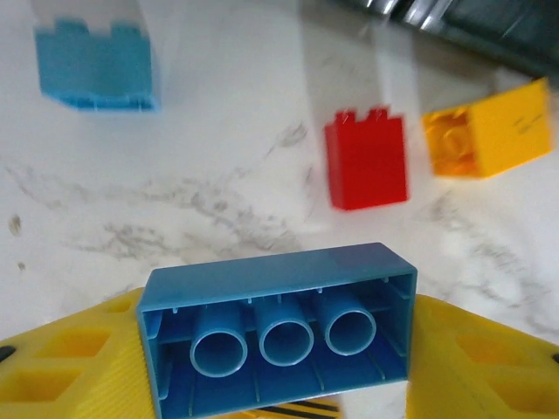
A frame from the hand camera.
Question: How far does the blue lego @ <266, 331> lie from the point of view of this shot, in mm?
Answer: Estimated at 82 mm.

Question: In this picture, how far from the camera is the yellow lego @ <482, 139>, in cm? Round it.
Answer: Estimated at 14 cm.

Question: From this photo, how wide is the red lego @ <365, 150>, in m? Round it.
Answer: That'd be about 0.03 m.

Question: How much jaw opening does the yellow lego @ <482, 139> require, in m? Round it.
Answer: Maybe 0.03 m.

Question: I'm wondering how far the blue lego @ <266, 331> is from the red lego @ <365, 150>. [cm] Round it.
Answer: I'd say 9 cm.

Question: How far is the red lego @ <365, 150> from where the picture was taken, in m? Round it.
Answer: That's 0.14 m.

